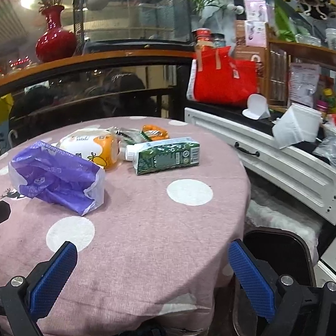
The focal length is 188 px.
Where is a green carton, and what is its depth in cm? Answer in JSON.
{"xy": [166, 155], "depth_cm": 32.2}
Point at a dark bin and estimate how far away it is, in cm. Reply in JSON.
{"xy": [278, 255], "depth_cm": 41.8}
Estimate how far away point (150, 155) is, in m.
0.316
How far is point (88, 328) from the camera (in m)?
0.126
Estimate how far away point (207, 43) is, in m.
0.579
